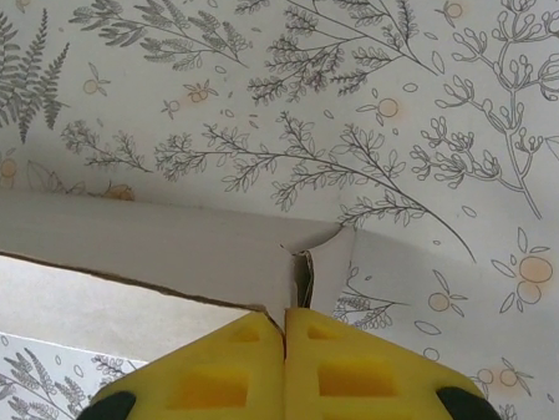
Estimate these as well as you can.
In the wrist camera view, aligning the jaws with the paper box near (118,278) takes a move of four centimetres to the left and zero centimetres up.
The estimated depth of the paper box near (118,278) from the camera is ten centimetres.
